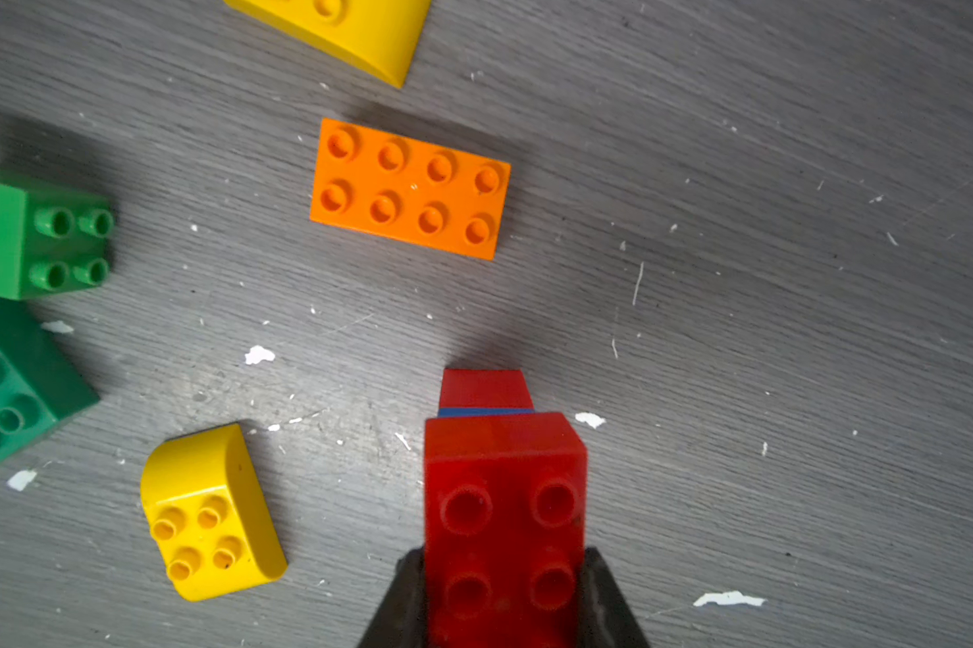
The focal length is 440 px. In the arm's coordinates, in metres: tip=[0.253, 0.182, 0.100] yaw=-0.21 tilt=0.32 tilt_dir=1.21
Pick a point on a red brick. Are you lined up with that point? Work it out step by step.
Red brick: pixel (503, 465)
Spot straight below the gripper: (510, 570)
Error right in the picture ≈ -0.002 m
Error up in the picture ≈ 0.027 m
Picture right, in the arm's axes = (cos(yaw), sin(yaw)) = (cos(-0.21), sin(-0.21)) = (0.978, -0.208)
Picture up, in the arm's axes = (-sin(yaw), cos(yaw)) = (0.208, 0.978)
Move = error right × picture right + error up × picture up = -0.002 × (0.978, -0.208) + 0.027 × (0.208, 0.978) = (0.004, 0.027) m
New position = tip + move = (0.253, 0.182) + (0.004, 0.027) = (0.257, 0.209) m
Distance to move = √(0.004² + 0.027²) = 0.027 m
Lined up (within 0.02 m)? 0.027 ≥ 0.02, so no
